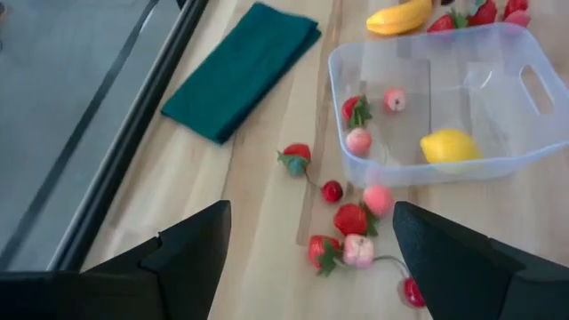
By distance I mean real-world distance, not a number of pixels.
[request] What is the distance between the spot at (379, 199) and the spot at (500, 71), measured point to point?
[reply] ~24.3 centimeters
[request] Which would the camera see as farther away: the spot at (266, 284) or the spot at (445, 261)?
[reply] the spot at (266, 284)
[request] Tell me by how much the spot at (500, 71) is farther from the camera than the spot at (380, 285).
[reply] ~8.6 centimeters
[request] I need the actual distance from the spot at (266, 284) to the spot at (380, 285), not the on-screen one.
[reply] ~11.0 centimeters
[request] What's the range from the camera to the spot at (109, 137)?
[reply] ~146.3 centimeters
